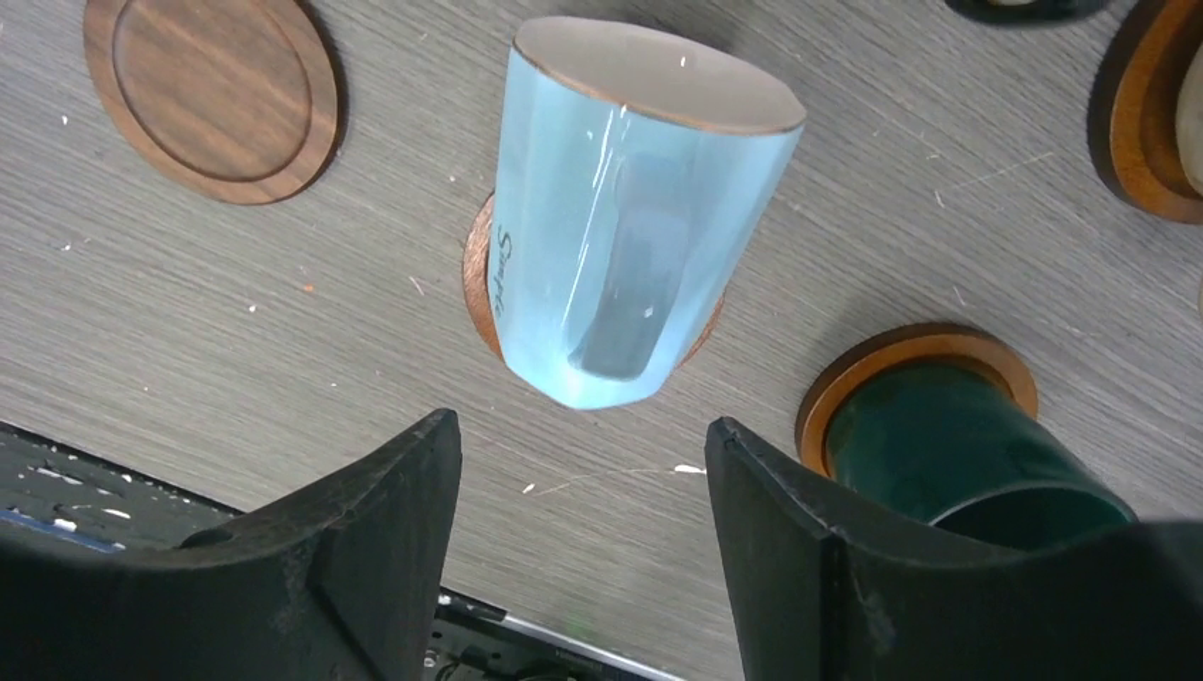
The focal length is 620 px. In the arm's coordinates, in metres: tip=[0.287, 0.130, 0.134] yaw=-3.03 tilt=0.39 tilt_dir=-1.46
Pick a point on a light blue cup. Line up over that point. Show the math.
Light blue cup: at (653, 128)
Spot straight below the gripper: (583, 355)
Error right in the image ≈ 0.016 m
Error up in the image ≈ 0.065 m
Image right, in the arm's axes = (cos(yaw), sin(yaw)) = (cos(-3.03), sin(-3.03)) = (-0.994, -0.111)
Image up, in the arm's axes = (-sin(yaw), cos(yaw)) = (0.111, -0.994)
Move = error right × image right + error up × image up = 0.016 × (-0.994, -0.111) + 0.065 × (0.111, -0.994) = (-0.009, -0.066) m
Goal = tip + move = (0.287, 0.130) + (-0.009, -0.066) = (0.278, 0.064) m
Distance to move = √((-0.009)² + (-0.066)²) = 0.067 m
Lined up before moving (within 0.02 m)? 0.067 ≥ 0.02, so no
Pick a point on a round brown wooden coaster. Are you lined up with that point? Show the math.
Round brown wooden coaster: at (210, 70)
Spot straight below the gripper: (583, 355)
Error right in the image ≈ -0.136 m
Error up in the image ≈ 0.073 m
Image right, in the arm's axes = (cos(yaw), sin(yaw)) = (cos(-3.03), sin(-3.03)) = (-0.994, -0.111)
Image up, in the arm's axes = (-sin(yaw), cos(yaw)) = (0.111, -0.994)
Move = error right × image right + error up × image up = -0.136 × (-0.994, -0.111) + 0.073 × (0.111, -0.994) = (0.143, -0.057) m
Goal = tip + move = (0.287, 0.130) + (0.143, -0.057) = (0.430, 0.073) m
Distance to move = √(0.143² + (-0.057)²) = 0.154 m
Lined up (within 0.02 m)? 0.154 ≥ 0.02, so no
